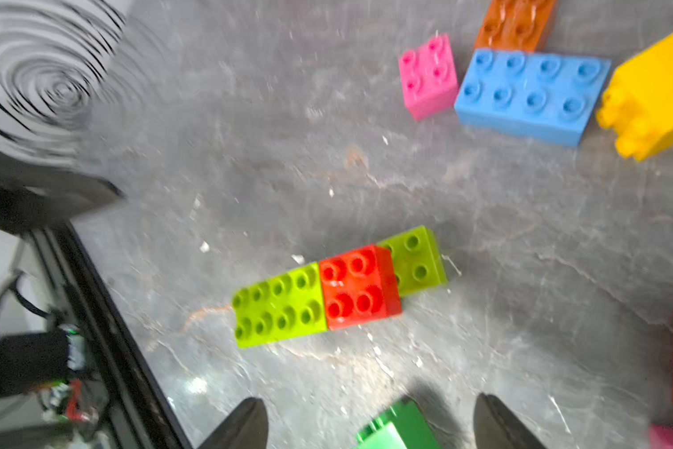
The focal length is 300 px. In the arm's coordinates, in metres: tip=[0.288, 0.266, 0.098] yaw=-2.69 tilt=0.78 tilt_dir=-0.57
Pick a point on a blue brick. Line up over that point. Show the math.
Blue brick: pixel (527, 94)
Where the gripper would land: (441, 362)
Error right in the picture ~ 0.054 m
Error up in the picture ~ 0.124 m
Picture right, in the arm's axes = (cos(yaw), sin(yaw)) = (cos(-2.69), sin(-2.69)) = (-0.900, -0.436)
Picture up, in the arm's axes = (-sin(yaw), cos(yaw)) = (0.436, -0.900)
Move = error right * picture right + error up * picture up = 0.054 * (-0.900, -0.436) + 0.124 * (0.436, -0.900) = (0.005, -0.135) m
Goal = tip + move = (0.288, 0.266) + (0.005, -0.135) = (0.293, 0.131) m
Distance to move = sqrt(0.005**2 + (-0.135)**2) = 0.135 m
Lined up before moving (within 0.02 m)? 0.135 >= 0.02, so no
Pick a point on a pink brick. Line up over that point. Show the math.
Pink brick: pixel (426, 65)
Where the gripper would land: (441, 362)
Error right in the picture ~ 0.003 m
Error up in the picture ~ 0.161 m
Picture right, in the arm's axes = (cos(yaw), sin(yaw)) = (cos(-2.69), sin(-2.69)) = (-0.900, -0.436)
Picture up, in the arm's axes = (-sin(yaw), cos(yaw)) = (0.436, -0.900)
Move = error right * picture right + error up * picture up = 0.003 * (-0.900, -0.436) + 0.161 * (0.436, -0.900) = (0.067, -0.146) m
Goal = tip + move = (0.288, 0.266) + (0.067, -0.146) = (0.355, 0.120) m
Distance to move = sqrt(0.067**2 + (-0.146)**2) = 0.161 m
Lined up before moving (within 0.02 m)? 0.161 >= 0.02, so no
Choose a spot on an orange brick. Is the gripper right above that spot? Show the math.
Orange brick: pixel (518, 18)
Where the gripper would land: (441, 362)
Error right in the picture ~ 0.053 m
Error up in the picture ~ 0.167 m
Picture right, in the arm's axes = (cos(yaw), sin(yaw)) = (cos(-2.69), sin(-2.69)) = (-0.900, -0.436)
Picture up, in the arm's axes = (-sin(yaw), cos(yaw)) = (0.436, -0.900)
Move = error right * picture right + error up * picture up = 0.053 * (-0.900, -0.436) + 0.167 * (0.436, -0.900) = (0.025, -0.173) m
Goal = tip + move = (0.288, 0.266) + (0.025, -0.173) = (0.313, 0.093) m
Distance to move = sqrt(0.025**2 + (-0.173)**2) = 0.175 m
Lined up (within 0.02 m)? 0.175 >= 0.02, so no
